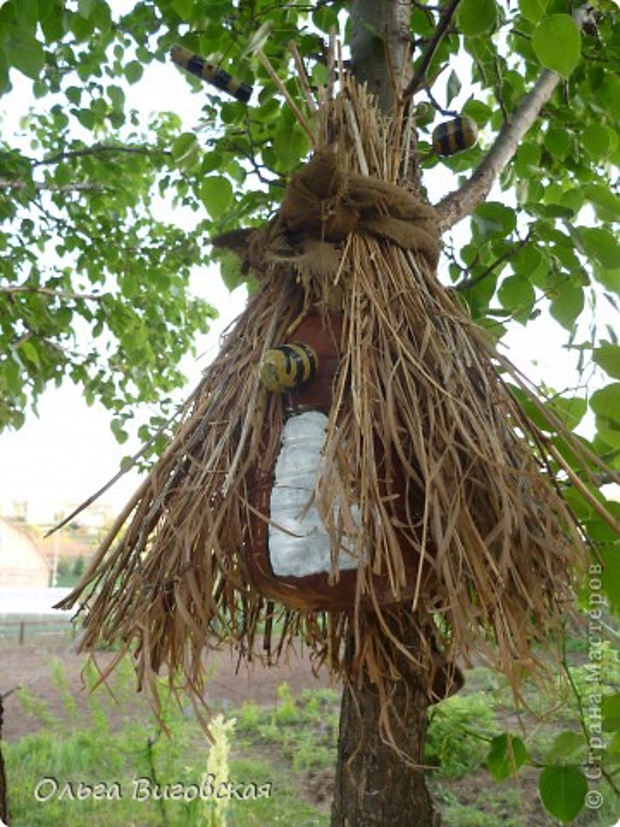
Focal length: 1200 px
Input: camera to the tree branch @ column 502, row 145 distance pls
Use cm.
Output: 111.9 cm from the camera.
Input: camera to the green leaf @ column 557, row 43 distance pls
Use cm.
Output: 97.5 cm from the camera.
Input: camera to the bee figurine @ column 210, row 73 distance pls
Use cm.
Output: 97.3 cm from the camera.
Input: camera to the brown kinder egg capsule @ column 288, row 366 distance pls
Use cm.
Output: 82.1 cm from the camera.
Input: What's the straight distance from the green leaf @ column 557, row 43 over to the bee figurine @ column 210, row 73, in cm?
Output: It comes to 28.2 cm.
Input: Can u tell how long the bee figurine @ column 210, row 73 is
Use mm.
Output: It's about 74 mm long.
